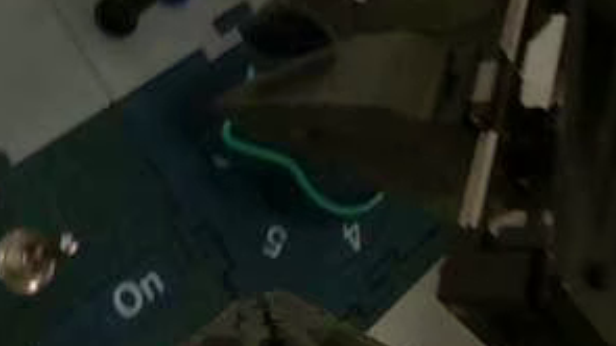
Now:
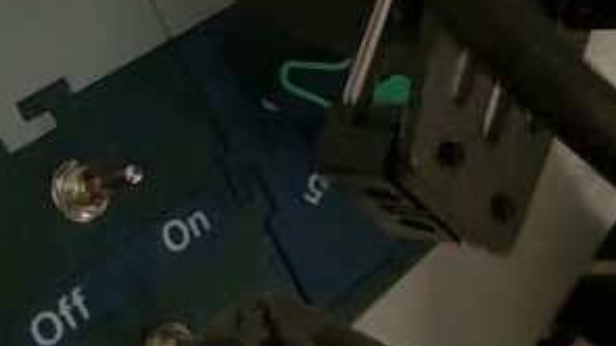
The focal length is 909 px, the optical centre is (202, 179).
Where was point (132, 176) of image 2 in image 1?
[68, 244]
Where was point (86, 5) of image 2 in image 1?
[23, 76]
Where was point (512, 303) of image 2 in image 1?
hidden
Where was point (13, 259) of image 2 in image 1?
out of view
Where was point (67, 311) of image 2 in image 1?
out of view
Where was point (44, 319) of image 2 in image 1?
out of view
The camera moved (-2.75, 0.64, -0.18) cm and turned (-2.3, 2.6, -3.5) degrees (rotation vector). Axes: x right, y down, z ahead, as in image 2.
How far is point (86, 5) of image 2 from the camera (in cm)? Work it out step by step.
Match in image 1: (23, 76)
Lens distortion: small
Without the rotation = (23, 76) rotated by (2.3, -2.6, 3.5) degrees = (-14, 25)
Disparity in x = -14 - 86 = -100 px
Pixels from centre = -14 - 202 = -216 px
Depth = (focal length · move right - pixels from centre · move ahead) / disparity = (909 · (-2.75) - (-216) · (-0.18)) / (-100) = (-2499.75 - 38.88) / (-100) = -2538.63 / (-100) = 25.4 cm
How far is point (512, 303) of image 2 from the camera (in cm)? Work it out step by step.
Match in image 1: hidden, so can't triangulate
Estimated depth ≈ 46.8 cm
